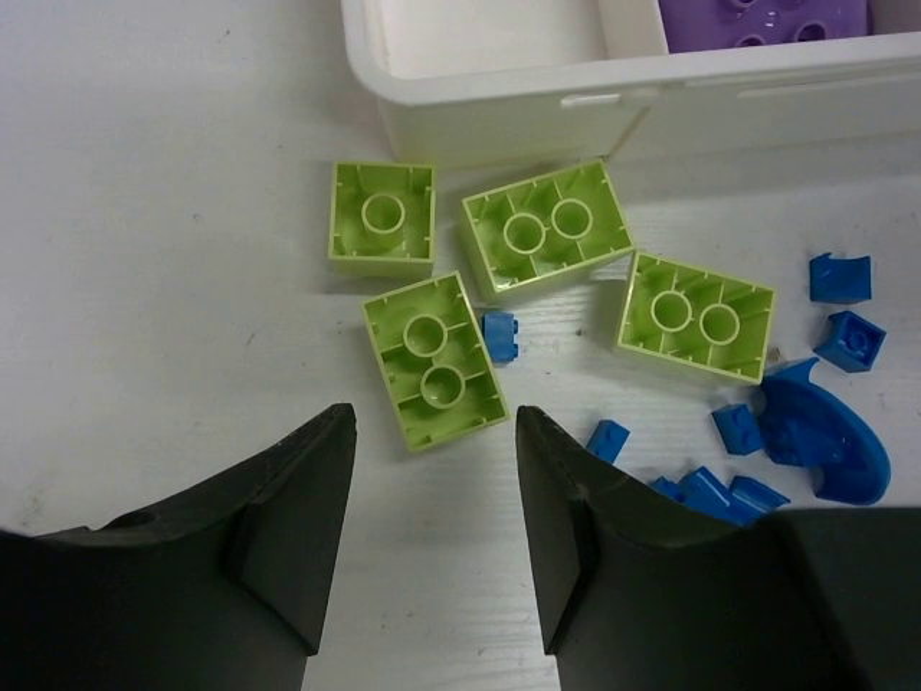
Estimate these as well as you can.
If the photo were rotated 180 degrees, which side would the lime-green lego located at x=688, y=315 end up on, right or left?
left
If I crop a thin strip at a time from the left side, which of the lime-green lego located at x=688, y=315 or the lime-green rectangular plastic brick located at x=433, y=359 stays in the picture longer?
the lime-green lego
